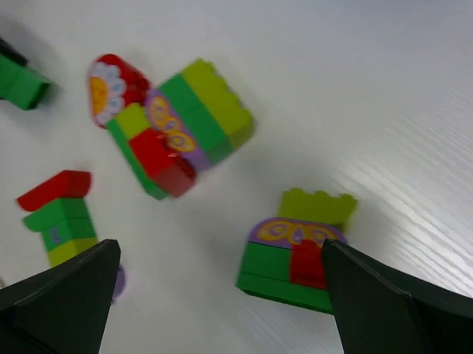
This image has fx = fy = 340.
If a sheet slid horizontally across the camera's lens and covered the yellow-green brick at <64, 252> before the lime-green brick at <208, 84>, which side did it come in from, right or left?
left

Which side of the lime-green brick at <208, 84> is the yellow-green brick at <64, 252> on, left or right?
left

